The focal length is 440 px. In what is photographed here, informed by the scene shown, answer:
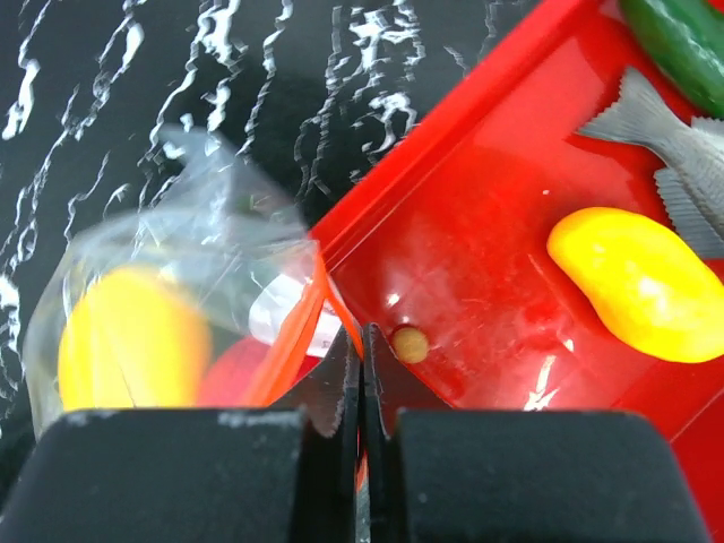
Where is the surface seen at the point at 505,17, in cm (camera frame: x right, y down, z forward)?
(9.5, -17.7, 30.0)

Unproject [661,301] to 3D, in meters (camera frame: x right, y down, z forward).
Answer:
(0.170, 0.014, 0.253)

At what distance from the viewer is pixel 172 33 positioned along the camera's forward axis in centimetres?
29.6

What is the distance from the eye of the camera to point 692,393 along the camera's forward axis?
1.014 feet

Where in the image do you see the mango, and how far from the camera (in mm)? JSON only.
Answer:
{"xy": [639, 277], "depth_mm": 254}

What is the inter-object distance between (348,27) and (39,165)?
0.756 feet

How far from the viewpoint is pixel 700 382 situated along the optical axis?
0.31 meters

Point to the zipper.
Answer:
[296,330]

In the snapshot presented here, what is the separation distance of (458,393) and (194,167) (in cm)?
23.7

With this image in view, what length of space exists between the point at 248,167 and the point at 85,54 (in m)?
0.13

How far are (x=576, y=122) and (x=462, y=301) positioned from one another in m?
0.14

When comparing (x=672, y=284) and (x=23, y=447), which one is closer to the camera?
(x=672, y=284)

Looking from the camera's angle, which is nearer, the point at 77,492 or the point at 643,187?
the point at 77,492

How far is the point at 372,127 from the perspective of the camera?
0.988 feet

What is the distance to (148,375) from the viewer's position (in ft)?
0.64

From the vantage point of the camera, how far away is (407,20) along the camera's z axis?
0.30 m

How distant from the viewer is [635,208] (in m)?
0.30

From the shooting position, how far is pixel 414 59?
11.82 inches

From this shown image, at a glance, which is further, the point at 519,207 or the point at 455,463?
the point at 519,207
